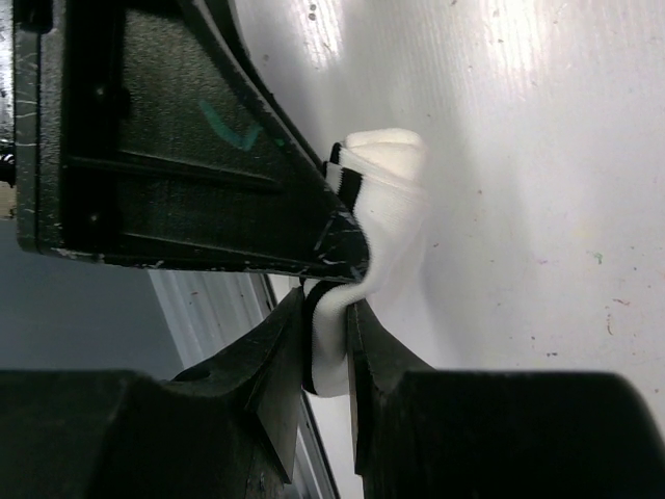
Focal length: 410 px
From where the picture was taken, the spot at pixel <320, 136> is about 26.8 cm away.
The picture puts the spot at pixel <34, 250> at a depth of 9.3 cm.
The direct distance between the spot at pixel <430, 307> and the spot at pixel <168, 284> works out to 20.8 cm.
